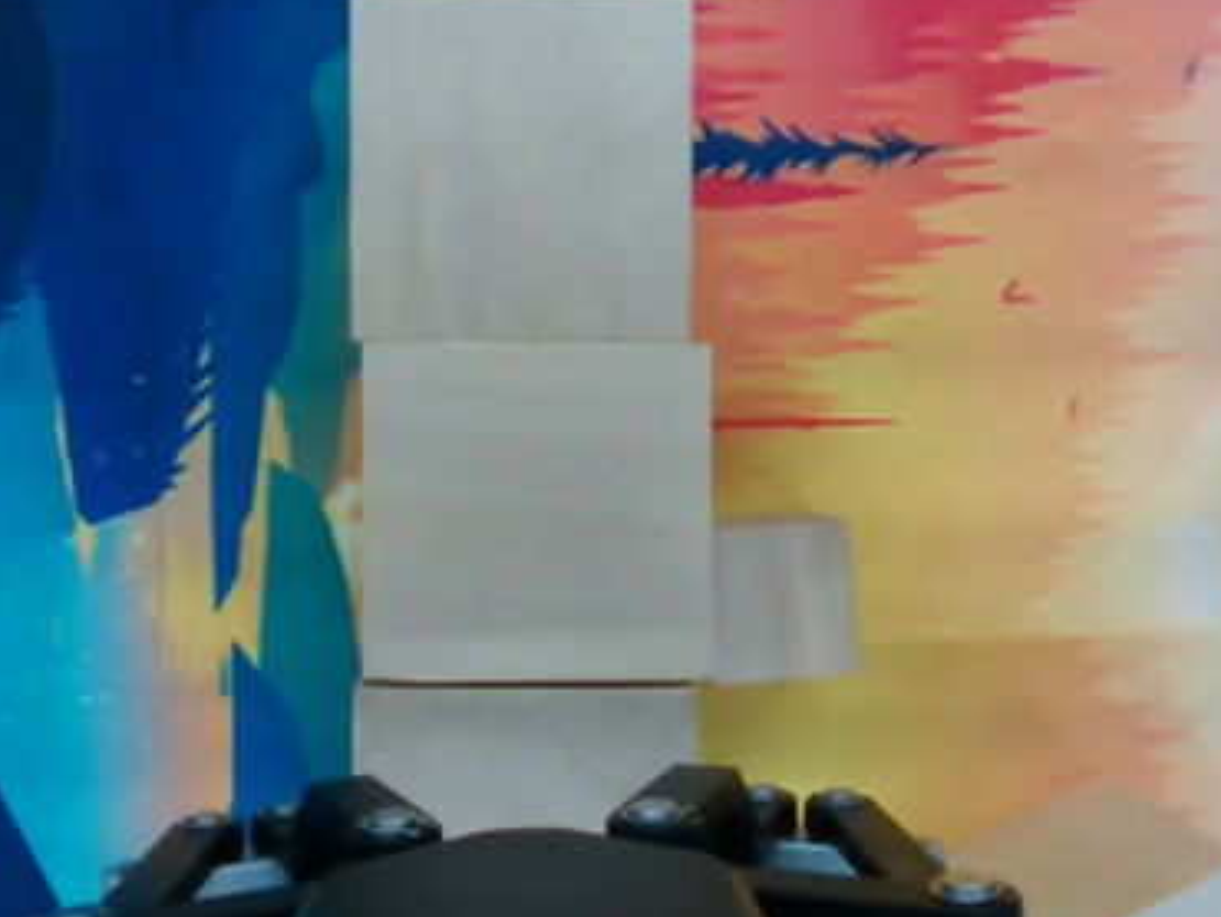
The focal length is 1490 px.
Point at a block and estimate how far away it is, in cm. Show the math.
Position in the image: (516, 84)
Edges: (351, 164), (691, 164)
Size in pixels = 691 − 351 = 340 px
Actual size ≈ 5.8 cm
Distance from the camera = focal length × actual size / size in pixels = 1490 × 5.8 / 340 = 25.4 cm
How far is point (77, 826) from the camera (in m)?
0.308
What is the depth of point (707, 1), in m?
0.313
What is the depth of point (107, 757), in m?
0.308
